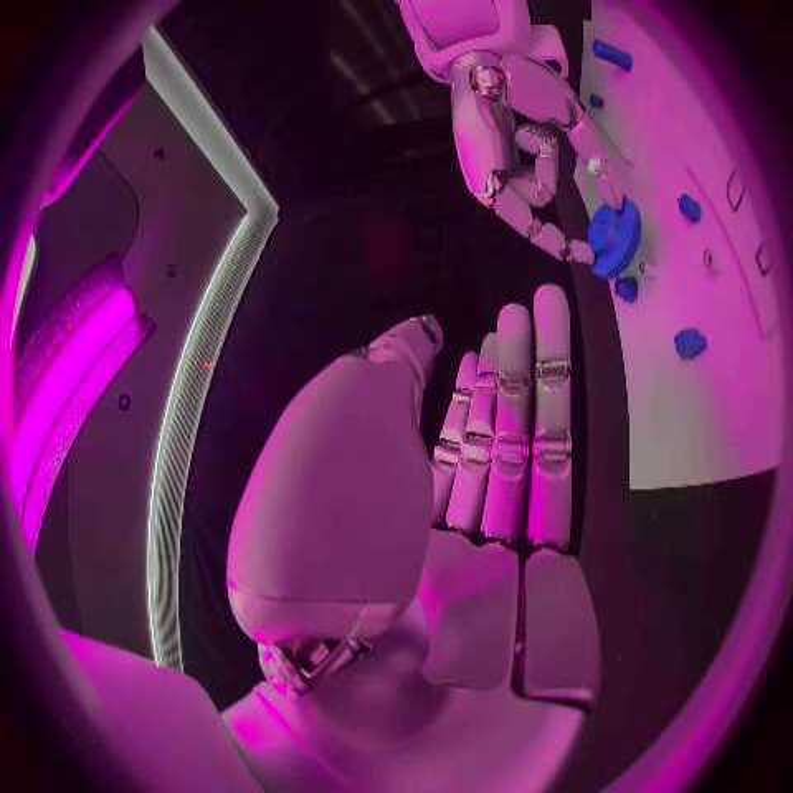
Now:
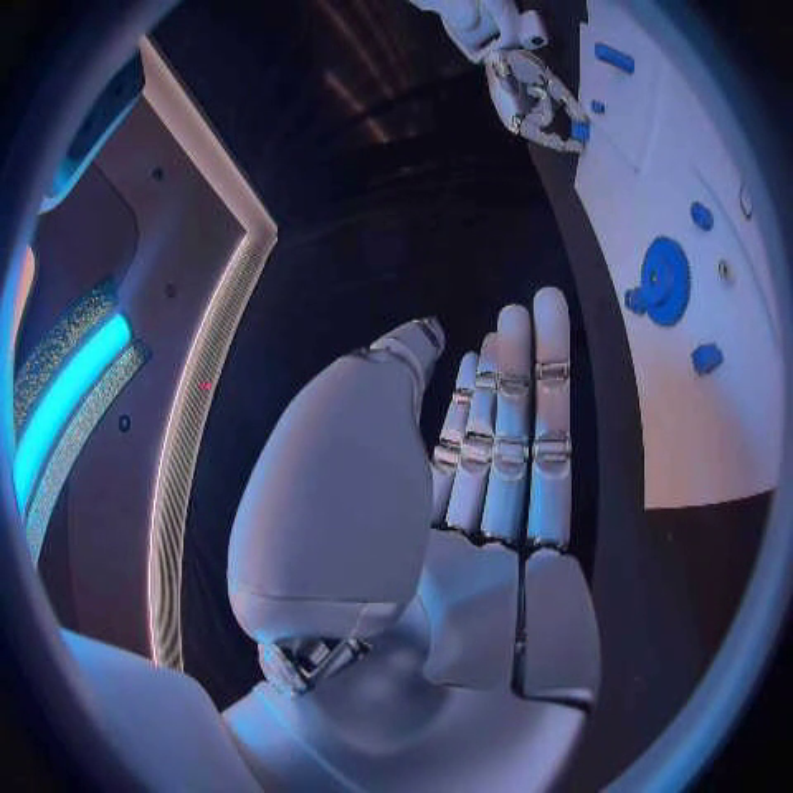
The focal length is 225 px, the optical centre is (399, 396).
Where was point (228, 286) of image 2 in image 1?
[229, 267]
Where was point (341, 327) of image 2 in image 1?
[341, 309]
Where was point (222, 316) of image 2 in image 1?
[222, 296]
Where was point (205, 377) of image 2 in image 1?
[205, 357]
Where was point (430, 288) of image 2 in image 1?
[430, 273]
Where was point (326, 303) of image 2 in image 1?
[326, 284]
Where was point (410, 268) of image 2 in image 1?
[411, 252]
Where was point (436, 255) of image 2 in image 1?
[438, 240]
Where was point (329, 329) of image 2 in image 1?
[329, 311]
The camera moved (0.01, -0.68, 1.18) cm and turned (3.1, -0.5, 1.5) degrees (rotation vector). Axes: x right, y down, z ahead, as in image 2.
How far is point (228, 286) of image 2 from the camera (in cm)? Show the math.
Match in image 1: (229, 267)
Lens distortion: too large to triangulate
Depth ≈ 118.1 cm
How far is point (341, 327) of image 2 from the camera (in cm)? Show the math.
Match in image 1: (341, 309)
Lens distortion: too large to triangulate
Depth ≈ 88.1 cm
